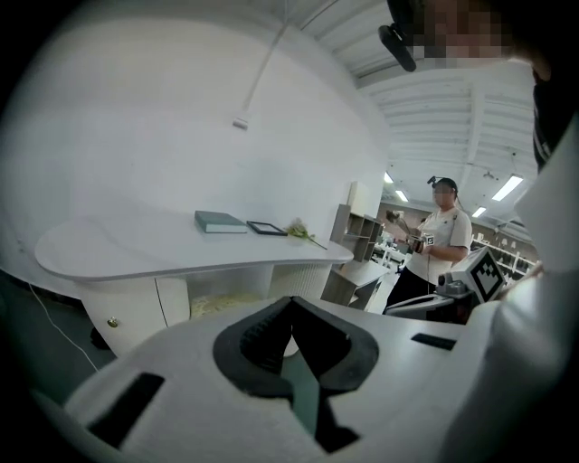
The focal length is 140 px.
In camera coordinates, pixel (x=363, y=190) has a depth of 1347 mm.
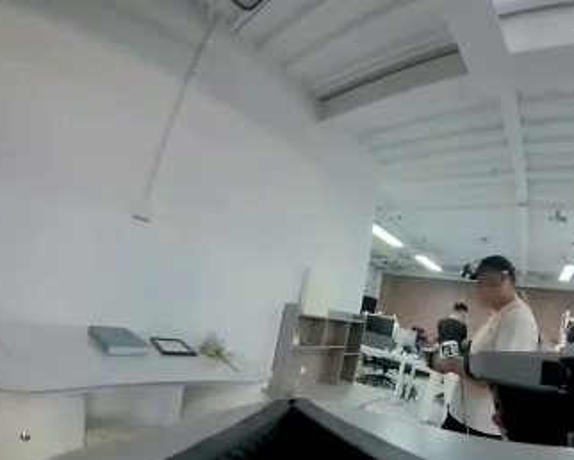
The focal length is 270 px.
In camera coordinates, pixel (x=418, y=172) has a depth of 2886 mm.
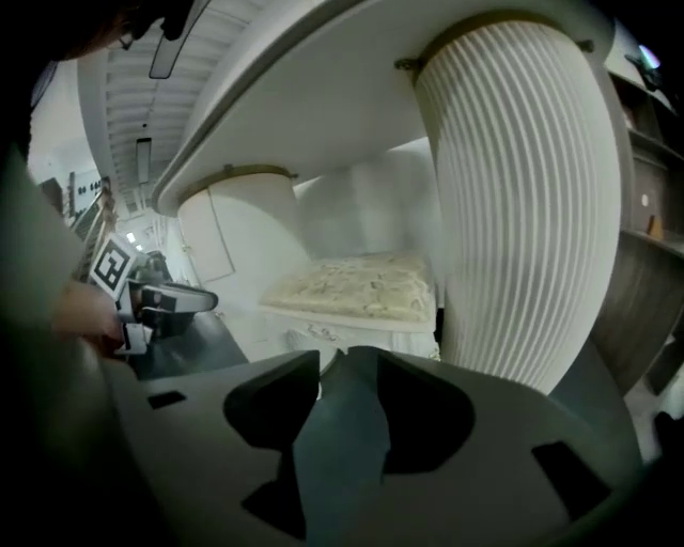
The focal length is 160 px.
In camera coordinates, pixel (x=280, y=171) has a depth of 436 mm.
